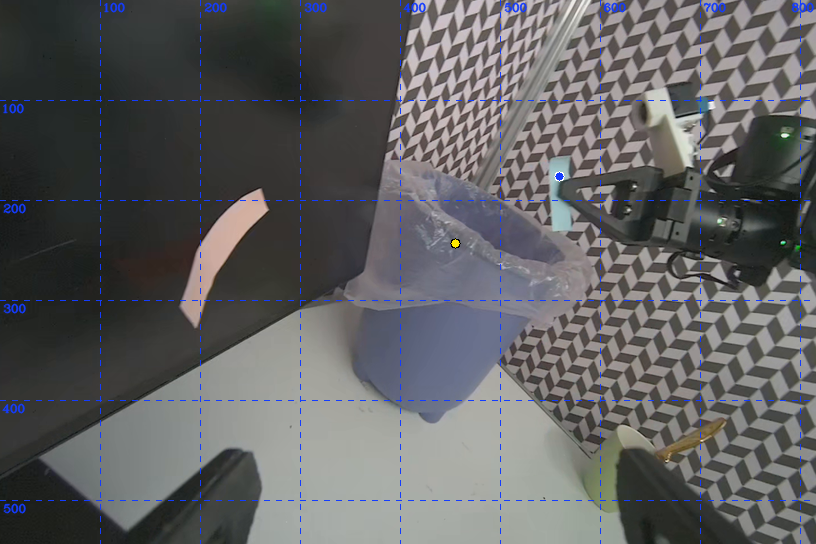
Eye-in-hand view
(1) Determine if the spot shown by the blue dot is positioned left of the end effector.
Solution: no
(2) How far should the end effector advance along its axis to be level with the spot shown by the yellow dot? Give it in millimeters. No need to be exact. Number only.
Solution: 293
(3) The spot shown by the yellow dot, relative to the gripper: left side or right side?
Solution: right
